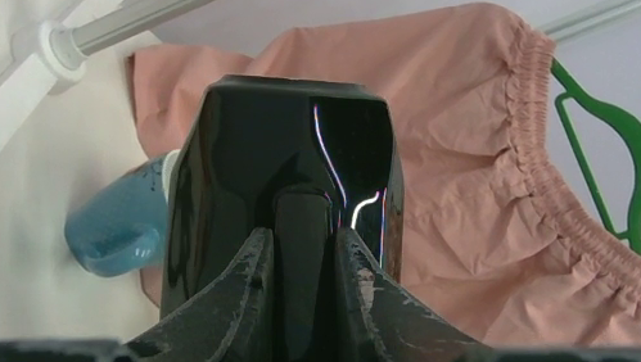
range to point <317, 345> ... 12.6 cm
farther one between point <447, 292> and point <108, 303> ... point <447, 292>
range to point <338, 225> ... 15.1 cm
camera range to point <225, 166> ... 15.9 cm
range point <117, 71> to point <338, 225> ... 49.3 cm
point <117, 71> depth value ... 57.5 cm
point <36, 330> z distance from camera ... 36.7 cm
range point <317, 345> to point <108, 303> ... 36.3 cm
